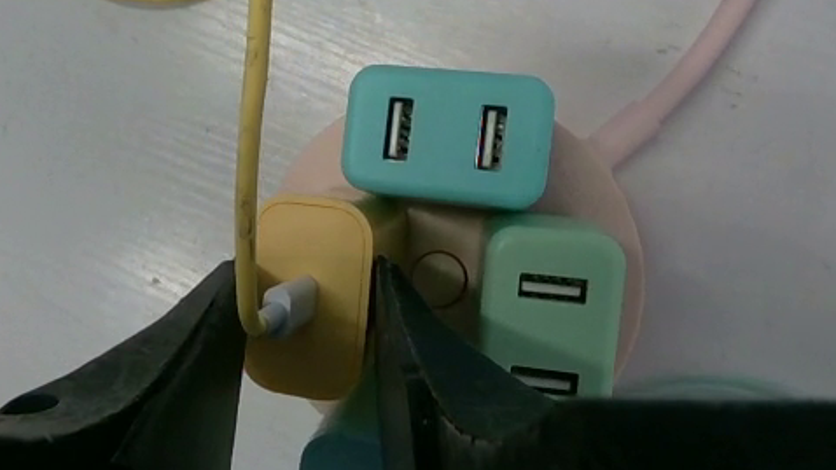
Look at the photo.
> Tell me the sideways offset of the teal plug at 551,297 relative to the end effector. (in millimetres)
Right: 46 millimetres
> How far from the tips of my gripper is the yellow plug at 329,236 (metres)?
0.021 metres
